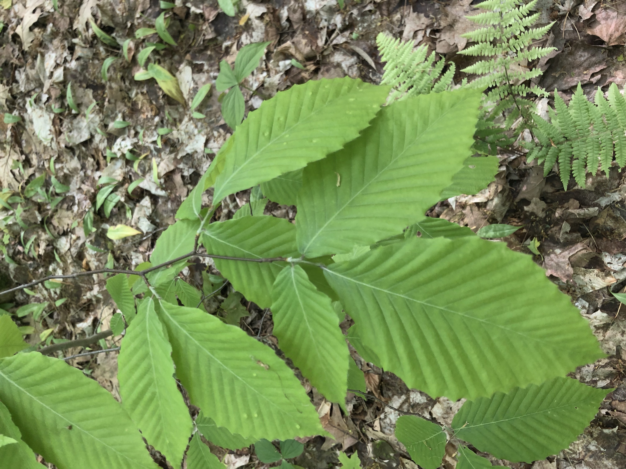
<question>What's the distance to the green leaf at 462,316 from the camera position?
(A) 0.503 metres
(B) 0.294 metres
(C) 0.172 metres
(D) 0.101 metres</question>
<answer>C</answer>
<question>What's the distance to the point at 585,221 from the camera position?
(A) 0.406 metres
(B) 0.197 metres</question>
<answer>A</answer>
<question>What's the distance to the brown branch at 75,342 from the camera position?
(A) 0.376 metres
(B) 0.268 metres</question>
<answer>A</answer>
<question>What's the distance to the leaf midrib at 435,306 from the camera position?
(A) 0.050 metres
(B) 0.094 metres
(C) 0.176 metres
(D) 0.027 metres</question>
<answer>C</answer>
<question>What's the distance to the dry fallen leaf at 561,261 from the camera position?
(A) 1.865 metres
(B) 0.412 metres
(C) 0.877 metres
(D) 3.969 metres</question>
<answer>B</answer>
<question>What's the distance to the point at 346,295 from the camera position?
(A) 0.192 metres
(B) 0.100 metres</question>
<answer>A</answer>
